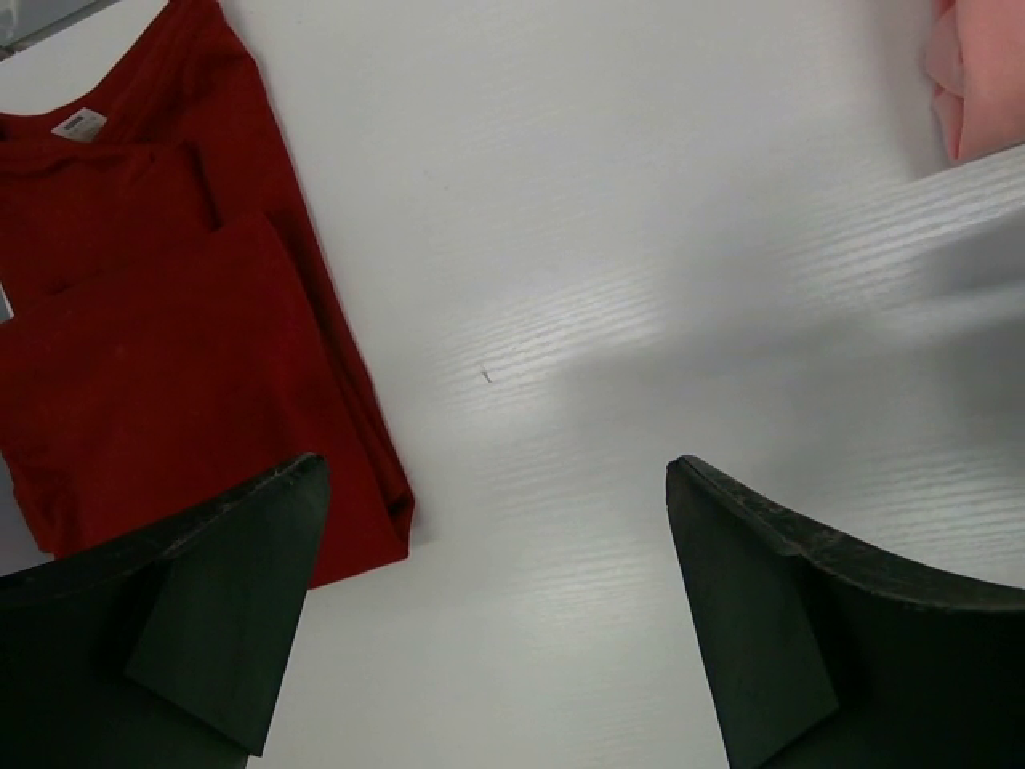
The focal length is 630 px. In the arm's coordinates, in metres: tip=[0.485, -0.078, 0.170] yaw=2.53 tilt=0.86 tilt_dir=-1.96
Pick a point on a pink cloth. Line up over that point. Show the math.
Pink cloth: at (977, 47)
Where the gripper would land: (585, 409)
Error right in the picture: about 0.140 m
Error up in the picture: about 0.129 m
Picture right, in the arm's axes = (cos(yaw), sin(yaw)) = (cos(2.53), sin(2.53)) = (-0.819, 0.574)
Picture up, in the arm's axes = (-sin(yaw), cos(yaw)) = (-0.574, -0.819)
Move = error right * picture right + error up * picture up = 0.140 * (-0.819, 0.574) + 0.129 * (-0.574, -0.819) = (-0.189, -0.025) m
Target = tip + move = (0.485, -0.078) + (-0.189, -0.025) = (0.296, -0.103) m
Length of the move = sqrt((-0.189)^2 + (-0.025)^2) = 0.191 m
Lined up before moving (within 0.02 m)? 0.191 >= 0.02, so no
